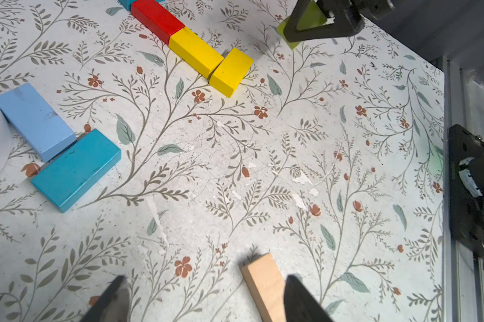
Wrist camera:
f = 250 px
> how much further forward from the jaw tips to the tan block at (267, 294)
Projected onto the approach axis, the distance from the fingertips to the tan block at (267, 294) comes to 5.9cm.
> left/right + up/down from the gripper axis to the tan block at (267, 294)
The alignment correction needed for the tan block at (267, 294) in the gripper's own frame is 4.7cm right and 9.0cm down.
